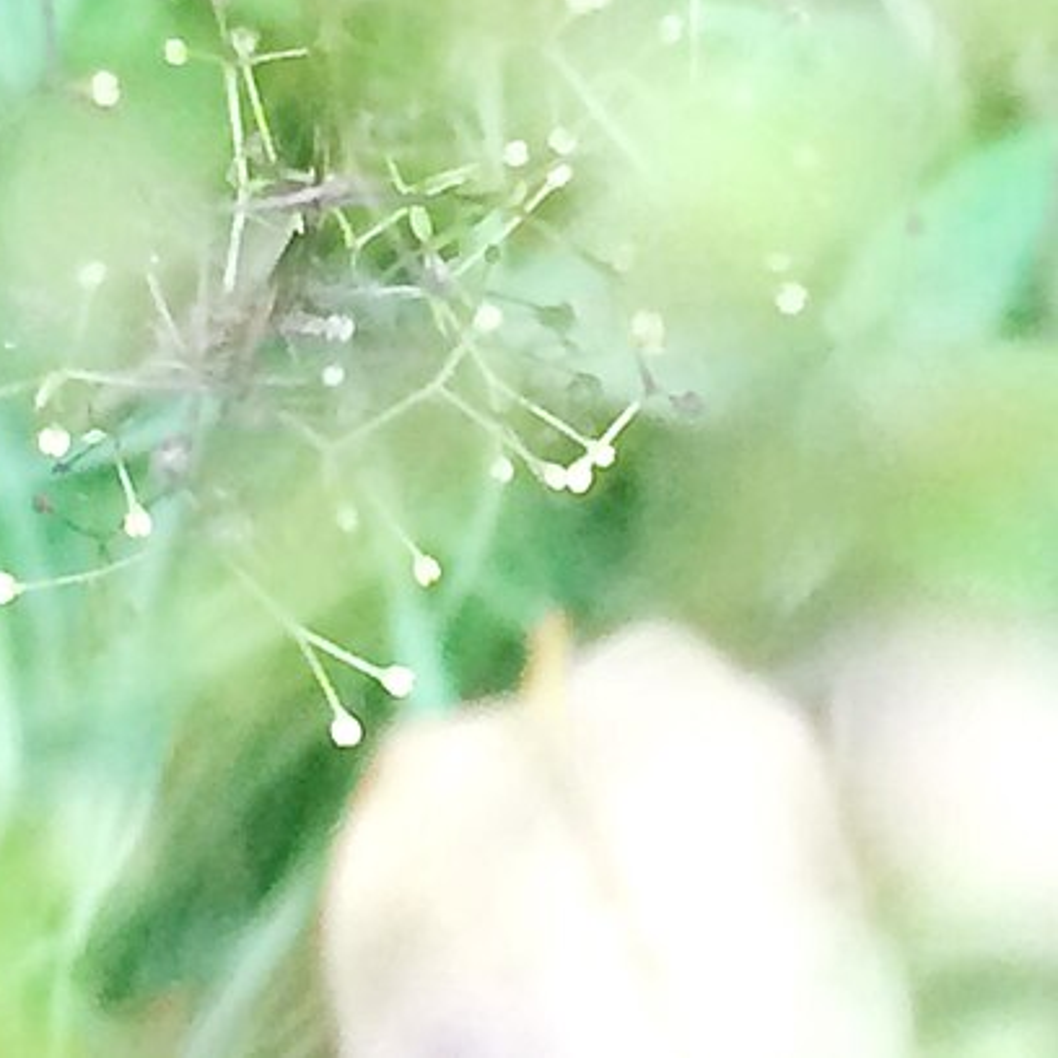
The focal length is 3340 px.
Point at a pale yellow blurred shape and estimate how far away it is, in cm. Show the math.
Position in the image: (605, 880)
Edge pixels: (330, 880), (849, 875)
Apparent size = sqrt((849 - 330)**2 + (880 - 875)**2) = 519 px
True size ~ 2.7 cm
Depth = focal length * true size / apparent size = 3340 * 2.7 / 519 = 17.4 cm
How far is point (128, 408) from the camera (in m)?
0.172
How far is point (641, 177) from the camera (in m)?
0.173
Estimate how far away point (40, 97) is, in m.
0.170
